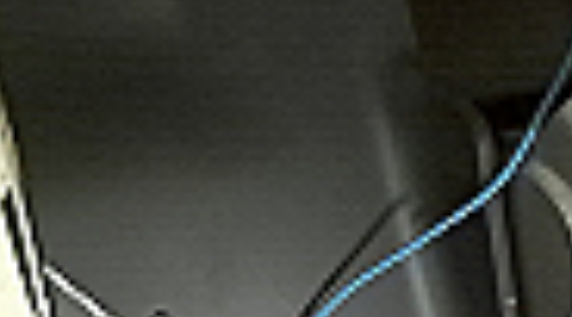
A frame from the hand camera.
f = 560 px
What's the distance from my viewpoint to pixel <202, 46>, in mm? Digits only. 297
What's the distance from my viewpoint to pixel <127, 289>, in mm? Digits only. 280
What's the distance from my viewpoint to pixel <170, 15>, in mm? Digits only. 295
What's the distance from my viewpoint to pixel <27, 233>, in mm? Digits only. 276
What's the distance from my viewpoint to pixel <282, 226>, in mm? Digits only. 296
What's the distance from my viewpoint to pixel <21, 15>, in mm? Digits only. 279
